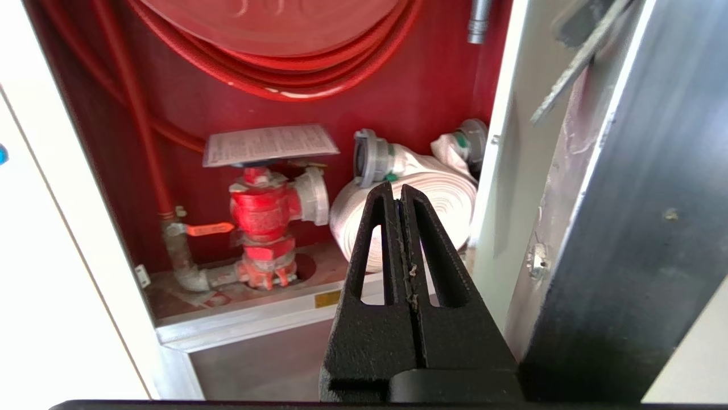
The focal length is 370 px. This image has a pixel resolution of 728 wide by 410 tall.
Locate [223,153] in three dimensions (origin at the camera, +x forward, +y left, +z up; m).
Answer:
(0.564, 0.217, 0.076)

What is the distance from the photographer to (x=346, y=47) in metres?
0.505

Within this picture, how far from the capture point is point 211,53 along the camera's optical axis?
0.520 metres

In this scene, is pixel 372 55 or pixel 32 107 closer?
pixel 32 107

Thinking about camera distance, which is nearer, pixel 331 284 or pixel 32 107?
pixel 32 107

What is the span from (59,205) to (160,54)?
1.169 ft

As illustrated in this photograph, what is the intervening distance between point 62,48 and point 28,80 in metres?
0.148

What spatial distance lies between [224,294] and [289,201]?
0.226m

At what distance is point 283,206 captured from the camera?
0.634 m

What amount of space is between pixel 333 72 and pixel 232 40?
0.549 feet

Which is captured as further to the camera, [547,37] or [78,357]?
[78,357]

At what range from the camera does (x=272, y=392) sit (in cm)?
78.9

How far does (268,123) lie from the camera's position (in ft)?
2.213

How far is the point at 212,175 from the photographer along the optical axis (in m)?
0.688

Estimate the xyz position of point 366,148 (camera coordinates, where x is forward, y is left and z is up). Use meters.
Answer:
(0.657, -0.002, 0.096)

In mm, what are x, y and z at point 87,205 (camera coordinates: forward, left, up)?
(475, 361, -4)

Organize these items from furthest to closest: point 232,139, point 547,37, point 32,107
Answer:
point 232,139 → point 547,37 → point 32,107

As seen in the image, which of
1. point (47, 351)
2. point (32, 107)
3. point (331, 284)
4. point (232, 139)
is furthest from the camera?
point (47, 351)

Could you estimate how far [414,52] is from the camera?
2.262 ft

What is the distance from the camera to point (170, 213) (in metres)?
0.611

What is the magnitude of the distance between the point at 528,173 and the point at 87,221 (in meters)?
0.630

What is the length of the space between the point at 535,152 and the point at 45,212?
2.821ft

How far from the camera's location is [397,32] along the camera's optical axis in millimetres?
547
